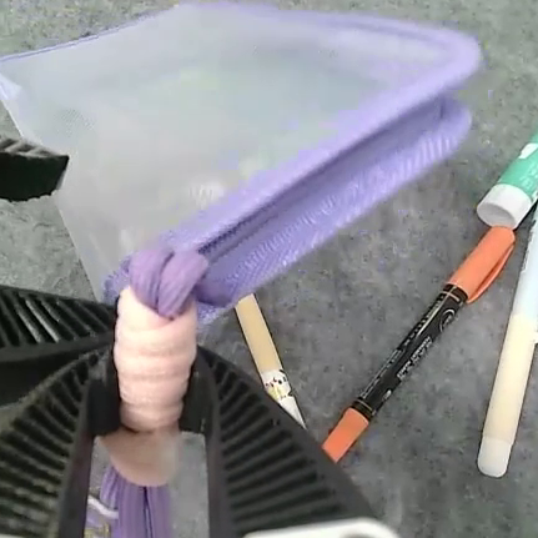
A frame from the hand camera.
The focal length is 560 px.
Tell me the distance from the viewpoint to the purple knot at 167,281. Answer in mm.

Depth: 107 mm.

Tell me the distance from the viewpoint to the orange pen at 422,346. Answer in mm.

Depth: 257 mm.

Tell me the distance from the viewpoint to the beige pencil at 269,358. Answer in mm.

Depth: 257 mm.

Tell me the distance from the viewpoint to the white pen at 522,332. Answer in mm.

Depth: 256 mm.

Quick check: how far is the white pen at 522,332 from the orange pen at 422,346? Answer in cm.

roughly 4.5 cm

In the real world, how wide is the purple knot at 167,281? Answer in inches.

Close to 0.6 in.

